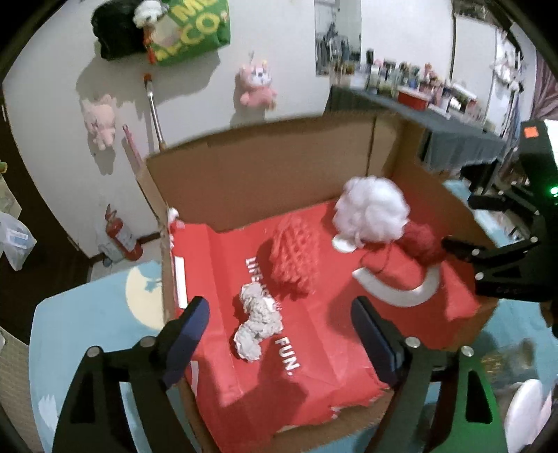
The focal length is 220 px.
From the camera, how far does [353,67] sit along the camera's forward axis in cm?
80.9

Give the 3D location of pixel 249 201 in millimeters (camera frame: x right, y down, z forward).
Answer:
(-37, -50, 263)

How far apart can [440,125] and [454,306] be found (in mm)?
768

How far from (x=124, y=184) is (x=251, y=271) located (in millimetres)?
1112

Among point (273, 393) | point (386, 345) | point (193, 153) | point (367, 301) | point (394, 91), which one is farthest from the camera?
point (394, 91)

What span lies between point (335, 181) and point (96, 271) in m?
1.650

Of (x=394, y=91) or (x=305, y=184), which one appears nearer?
(x=305, y=184)

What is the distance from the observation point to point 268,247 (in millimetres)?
264

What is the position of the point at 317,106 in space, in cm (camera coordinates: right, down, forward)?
(21.2, -75.2, 99.6)

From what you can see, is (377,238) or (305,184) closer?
(377,238)

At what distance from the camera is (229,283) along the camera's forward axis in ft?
0.759

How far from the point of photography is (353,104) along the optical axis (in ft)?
2.702

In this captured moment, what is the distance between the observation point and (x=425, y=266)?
23.2 centimetres

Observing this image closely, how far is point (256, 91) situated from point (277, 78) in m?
0.165

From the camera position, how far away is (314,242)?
0.210 meters

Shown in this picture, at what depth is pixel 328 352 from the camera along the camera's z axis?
180 mm

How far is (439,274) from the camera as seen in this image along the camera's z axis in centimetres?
22.2
